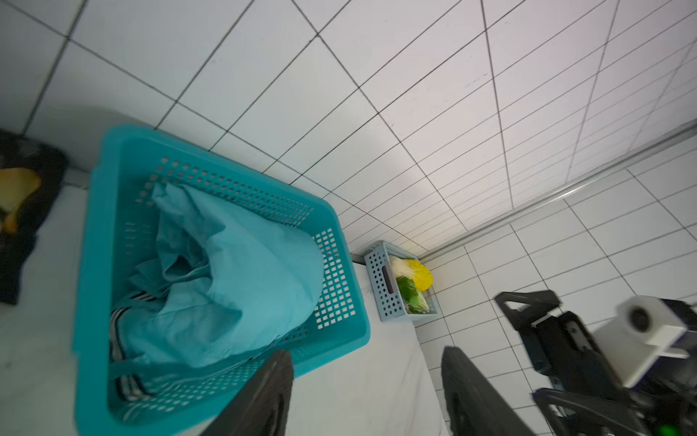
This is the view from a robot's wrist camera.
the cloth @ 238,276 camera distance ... 259 mm
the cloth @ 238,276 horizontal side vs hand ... left
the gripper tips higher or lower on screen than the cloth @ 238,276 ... lower
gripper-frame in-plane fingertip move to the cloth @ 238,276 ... left by 125 mm, down by 81 mm
